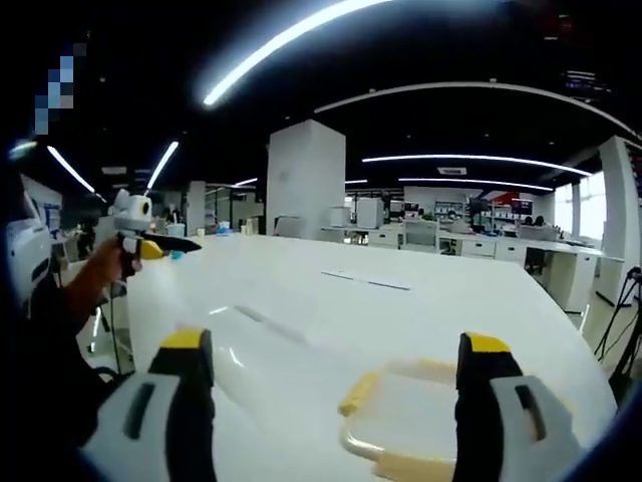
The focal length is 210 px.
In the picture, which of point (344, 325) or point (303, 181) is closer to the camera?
point (344, 325)

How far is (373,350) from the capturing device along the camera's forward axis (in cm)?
27.2

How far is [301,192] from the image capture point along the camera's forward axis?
330.8 cm

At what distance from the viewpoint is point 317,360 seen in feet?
0.817

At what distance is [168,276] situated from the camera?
0.534 m

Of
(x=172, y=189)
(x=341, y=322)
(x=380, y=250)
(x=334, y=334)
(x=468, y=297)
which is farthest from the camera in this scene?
(x=172, y=189)

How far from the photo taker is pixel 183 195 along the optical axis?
498.5 centimetres

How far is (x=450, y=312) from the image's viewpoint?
0.371 metres

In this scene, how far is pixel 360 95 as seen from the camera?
240.5 cm

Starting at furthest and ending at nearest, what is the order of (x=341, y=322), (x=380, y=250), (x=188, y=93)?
(x=188, y=93), (x=380, y=250), (x=341, y=322)

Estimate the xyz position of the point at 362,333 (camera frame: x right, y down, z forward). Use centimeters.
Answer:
(5.0, 14.7, 32.0)

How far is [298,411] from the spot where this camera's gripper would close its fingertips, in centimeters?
12.5

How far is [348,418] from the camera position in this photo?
152 millimetres

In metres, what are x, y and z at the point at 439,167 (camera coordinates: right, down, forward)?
(3.063, -2.177, 5.184)

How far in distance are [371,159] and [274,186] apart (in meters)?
2.640

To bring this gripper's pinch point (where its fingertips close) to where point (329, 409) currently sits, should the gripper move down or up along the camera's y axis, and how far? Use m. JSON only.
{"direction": "down", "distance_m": 0.111}

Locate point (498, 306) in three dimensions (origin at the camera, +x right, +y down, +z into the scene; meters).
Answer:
(0.385, 0.146, 0.363)

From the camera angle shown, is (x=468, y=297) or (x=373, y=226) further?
(x=373, y=226)

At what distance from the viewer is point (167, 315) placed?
30.7 cm

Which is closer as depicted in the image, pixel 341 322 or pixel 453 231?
pixel 341 322

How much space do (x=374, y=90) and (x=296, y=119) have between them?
1574 mm

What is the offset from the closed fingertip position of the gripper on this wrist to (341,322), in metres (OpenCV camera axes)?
(0.005, 0.085, 0.230)

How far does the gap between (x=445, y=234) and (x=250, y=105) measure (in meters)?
3.421

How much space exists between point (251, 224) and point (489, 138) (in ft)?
14.594

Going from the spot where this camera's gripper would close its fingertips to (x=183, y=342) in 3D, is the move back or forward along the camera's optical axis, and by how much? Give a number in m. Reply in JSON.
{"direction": "back", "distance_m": 0.055}

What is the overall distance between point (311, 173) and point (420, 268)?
288.0 centimetres

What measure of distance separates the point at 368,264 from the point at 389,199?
5.103m
